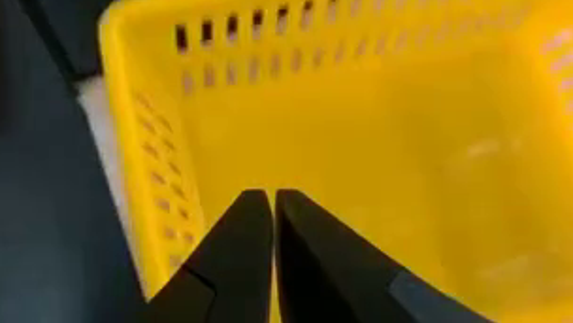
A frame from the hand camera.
<question>For this image, determine the depth of the spot at (x=119, y=308). In centimetres, please. Round it. Number only.</question>
<answer>22</answer>
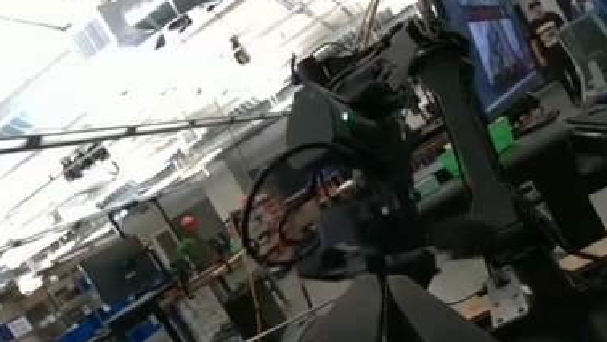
<question>For this image, determine the depth of the spot at (x=293, y=34). In centimetres, please. Round it. Number only.</question>
<answer>509</answer>
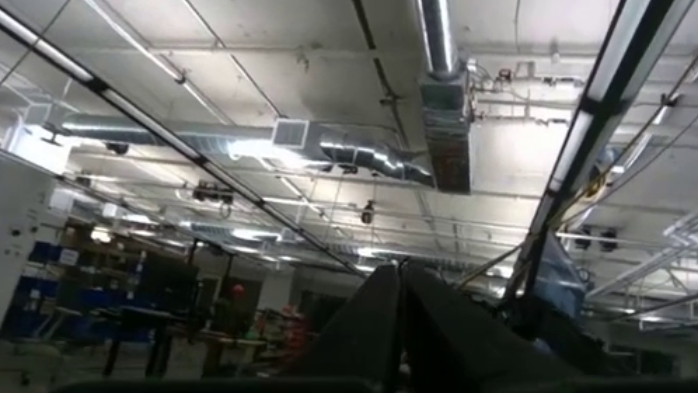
<question>For this image, determine the depth of the spot at (x=505, y=114). In centimetres, please. Round it. Number only.</question>
<answer>306</answer>
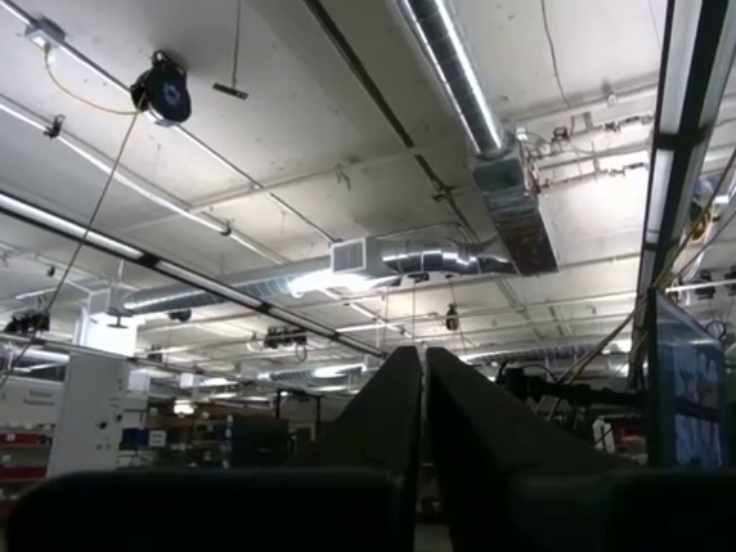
<question>For this image, determine the depth of the spot at (x=186, y=77). In centimetres, please. Round it. Number only.</question>
<answer>256</answer>
